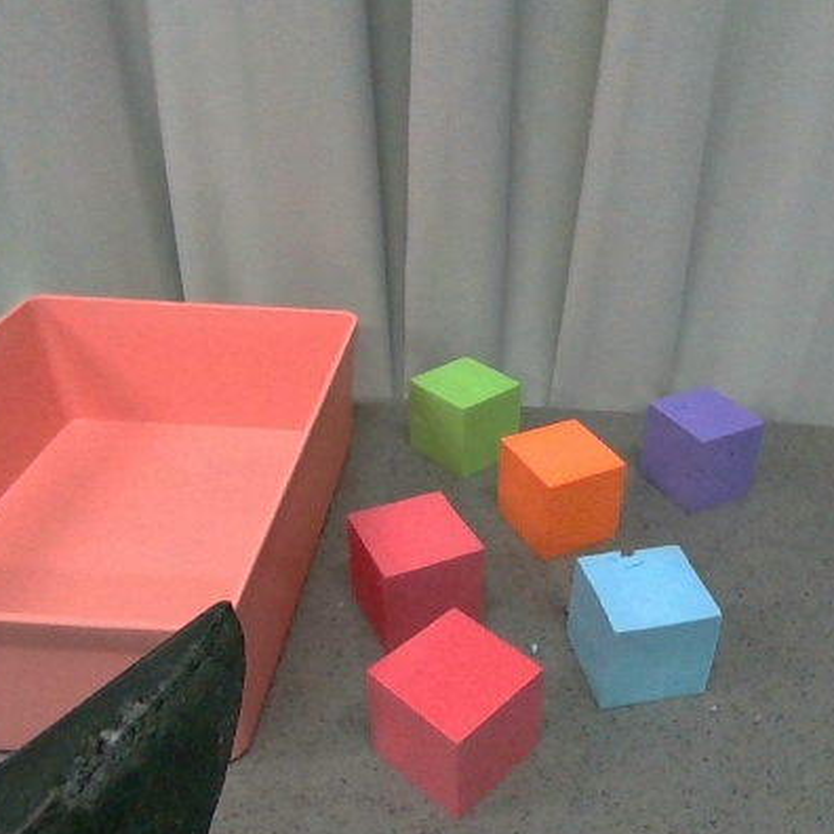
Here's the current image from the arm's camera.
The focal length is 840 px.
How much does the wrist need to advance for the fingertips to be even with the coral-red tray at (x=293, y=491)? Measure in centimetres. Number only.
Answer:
31.1
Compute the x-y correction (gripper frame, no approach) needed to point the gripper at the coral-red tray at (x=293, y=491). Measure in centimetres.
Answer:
left by 12.7, then down by 16.4
